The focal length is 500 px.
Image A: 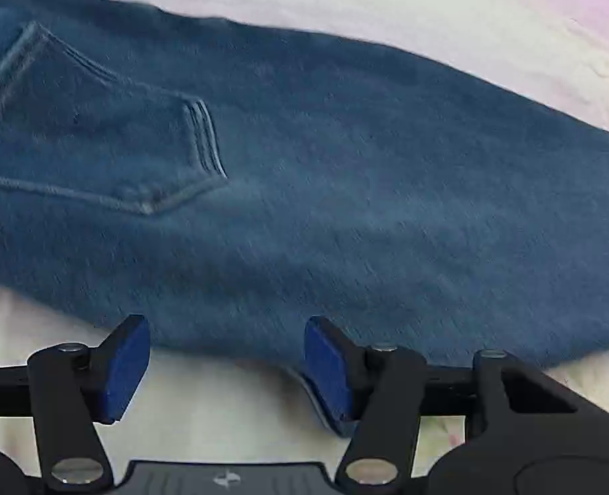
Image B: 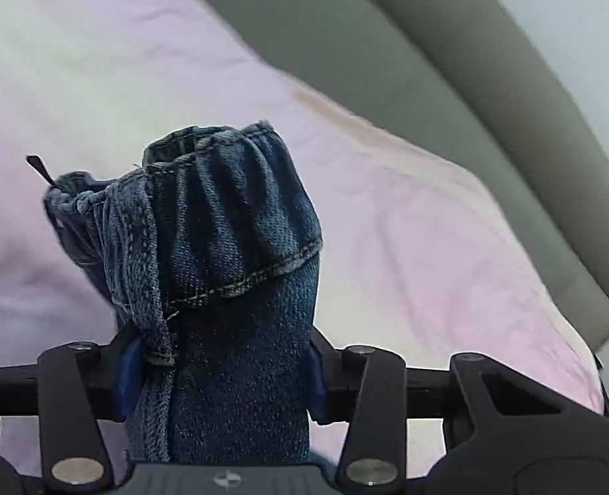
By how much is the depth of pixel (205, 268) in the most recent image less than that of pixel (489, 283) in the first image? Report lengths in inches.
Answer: 5.6 inches
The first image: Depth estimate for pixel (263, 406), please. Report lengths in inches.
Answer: 8.1 inches
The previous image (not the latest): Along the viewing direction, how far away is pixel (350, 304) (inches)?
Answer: 9.2 inches
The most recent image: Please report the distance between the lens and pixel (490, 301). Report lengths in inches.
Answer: 32.8 inches
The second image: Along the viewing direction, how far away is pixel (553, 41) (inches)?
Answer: 42.5 inches
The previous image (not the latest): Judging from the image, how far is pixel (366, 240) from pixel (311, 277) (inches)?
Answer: 1.6 inches
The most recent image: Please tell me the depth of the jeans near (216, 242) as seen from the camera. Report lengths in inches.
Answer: 5.2 inches
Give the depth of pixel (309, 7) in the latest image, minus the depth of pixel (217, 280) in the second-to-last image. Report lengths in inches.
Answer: 27.6 inches
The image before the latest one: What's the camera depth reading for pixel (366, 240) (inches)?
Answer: 10.0 inches
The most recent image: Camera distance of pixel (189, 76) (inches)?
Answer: 21.6 inches
